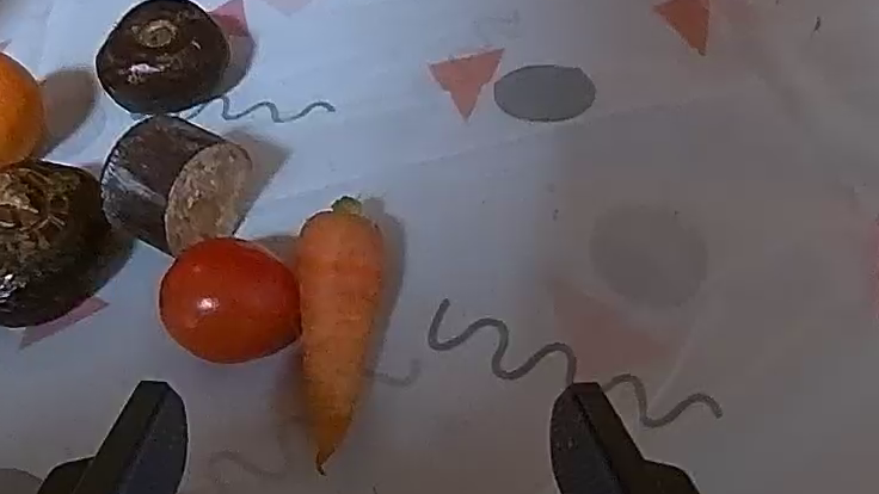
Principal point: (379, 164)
### Can you work out the 3D position of the carrot relative to the camera? Please use x right, y up, z backward and give the numbers in centimeters.
(-0.6, -1.2, -16.3)

